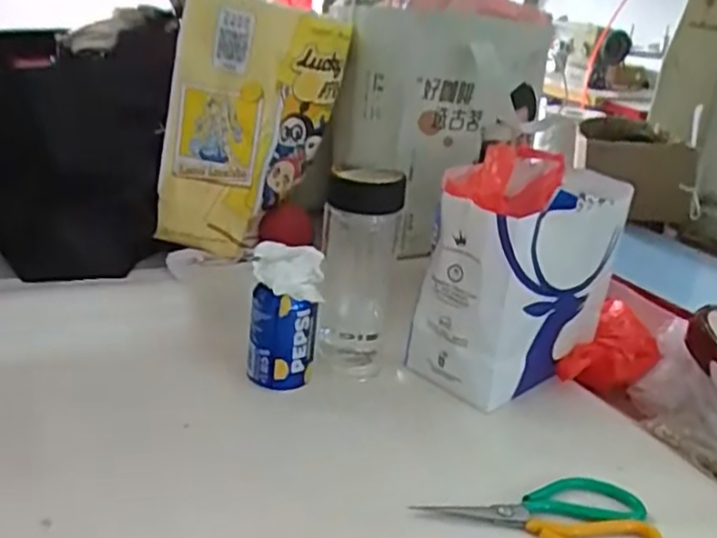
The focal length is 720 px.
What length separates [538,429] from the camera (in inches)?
28.00

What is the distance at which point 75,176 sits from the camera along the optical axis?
0.77 m

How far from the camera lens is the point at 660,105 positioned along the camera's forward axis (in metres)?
1.29

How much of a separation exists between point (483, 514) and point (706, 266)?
847 mm

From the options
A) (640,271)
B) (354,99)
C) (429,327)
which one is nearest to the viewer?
(429,327)

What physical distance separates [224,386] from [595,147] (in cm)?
81.4

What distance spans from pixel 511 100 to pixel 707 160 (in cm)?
56.0

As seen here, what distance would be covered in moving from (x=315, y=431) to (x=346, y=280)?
0.574ft

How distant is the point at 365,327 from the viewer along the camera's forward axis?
2.659ft

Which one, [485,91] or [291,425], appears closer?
[291,425]

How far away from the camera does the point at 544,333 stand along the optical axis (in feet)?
2.42

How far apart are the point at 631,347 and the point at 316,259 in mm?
400

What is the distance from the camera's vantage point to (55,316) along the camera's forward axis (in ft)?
2.44

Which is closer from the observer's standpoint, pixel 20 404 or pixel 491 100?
pixel 20 404

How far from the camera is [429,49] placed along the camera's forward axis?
0.91 meters

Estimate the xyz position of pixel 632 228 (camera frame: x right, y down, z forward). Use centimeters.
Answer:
(47.3, -7.0, 124.1)

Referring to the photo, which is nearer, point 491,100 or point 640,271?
point 491,100

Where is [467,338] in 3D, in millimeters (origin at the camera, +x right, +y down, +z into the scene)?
(108, 69, 714)

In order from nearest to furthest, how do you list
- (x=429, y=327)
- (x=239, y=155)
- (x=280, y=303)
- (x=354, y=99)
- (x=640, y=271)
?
(x=280, y=303) < (x=429, y=327) < (x=239, y=155) < (x=354, y=99) < (x=640, y=271)

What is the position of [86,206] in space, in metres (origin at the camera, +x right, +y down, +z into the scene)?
(-0.309, -0.071, 0.820)

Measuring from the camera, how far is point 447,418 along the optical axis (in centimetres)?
70.1

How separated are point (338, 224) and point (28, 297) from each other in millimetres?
329

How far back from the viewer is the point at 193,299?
0.81 meters
